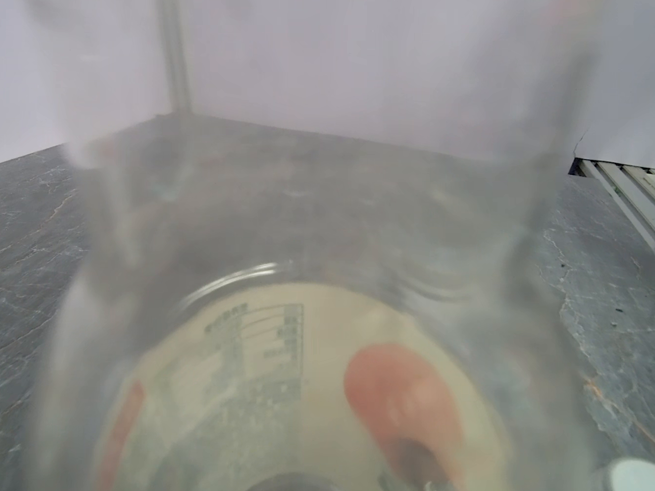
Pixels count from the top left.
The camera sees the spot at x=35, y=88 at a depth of 43.1 cm.
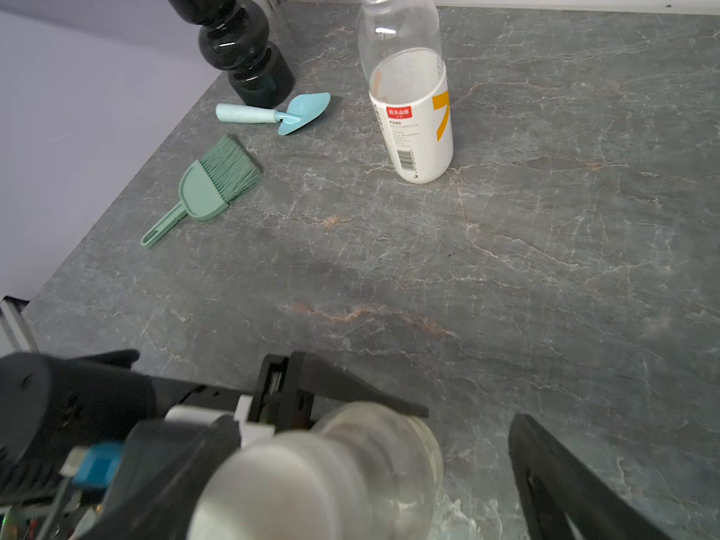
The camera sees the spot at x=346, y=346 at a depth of 29.2 cm.
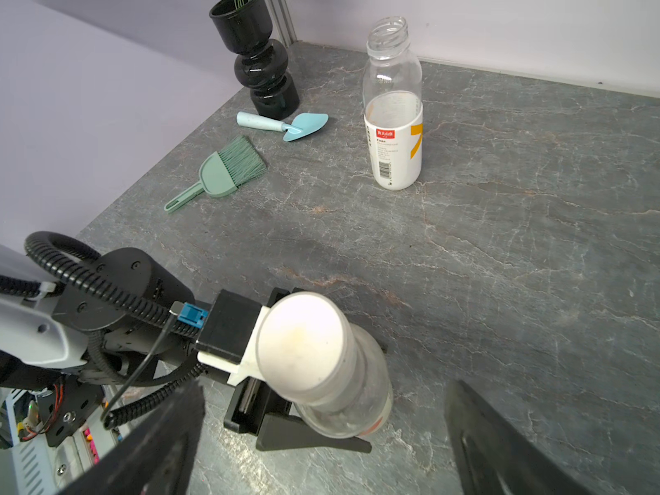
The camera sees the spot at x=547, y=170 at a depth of 35.6 cm.
